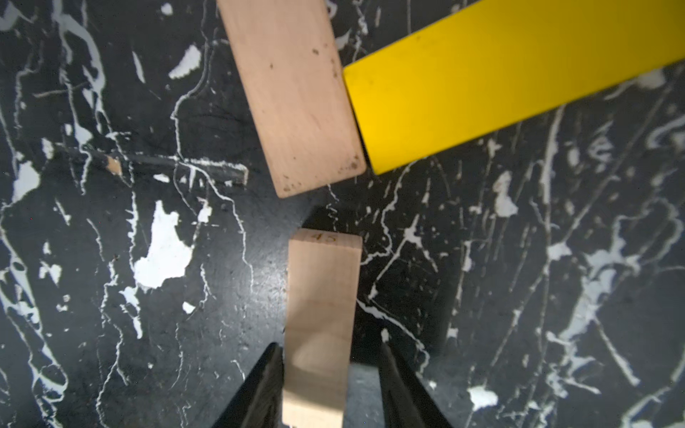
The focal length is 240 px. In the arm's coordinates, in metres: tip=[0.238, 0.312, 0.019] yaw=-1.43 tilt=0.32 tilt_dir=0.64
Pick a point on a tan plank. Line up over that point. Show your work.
Tan plank: at (282, 40)
Spot straight below the gripper: (334, 353)
Gap right in the image ≈ -0.015 m
Gap up in the image ≈ 0.101 m
Image right, in the arm's axes = (cos(yaw), sin(yaw)) = (cos(-1.43), sin(-1.43)) = (0.140, -0.990)
Image up, in the arm's axes = (-sin(yaw), cos(yaw)) = (0.990, 0.140)
Move = gap right · image right + gap up · image up = -0.015 · (0.140, -0.990) + 0.101 · (0.990, 0.140) = (0.098, 0.029) m
Target = tip + move = (0.238, 0.312) + (0.098, 0.029) = (0.336, 0.341) m
Distance to move = √(0.098² + 0.029²) = 0.102 m
Lined up before moving (within 0.02 m)? 0.102 ≥ 0.02, so no
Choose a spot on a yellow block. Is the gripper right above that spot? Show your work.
Yellow block: at (510, 58)
Spot straight below the gripper: (334, 353)
Gap right in the image ≈ 0.046 m
Gap up in the image ≈ 0.094 m
Image right, in the arm's axes = (cos(yaw), sin(yaw)) = (cos(-1.43), sin(-1.43)) = (0.140, -0.990)
Image up, in the arm's axes = (-sin(yaw), cos(yaw)) = (0.990, 0.140)
Move = gap right · image right + gap up · image up = 0.046 · (0.140, -0.990) + 0.094 · (0.990, 0.140) = (0.100, -0.032) m
Target = tip + move = (0.238, 0.312) + (0.100, -0.032) = (0.338, 0.280) m
Distance to move = √(0.100² + (-0.032)²) = 0.105 m
Lined up (within 0.02 m)? 0.105 ≥ 0.02, so no
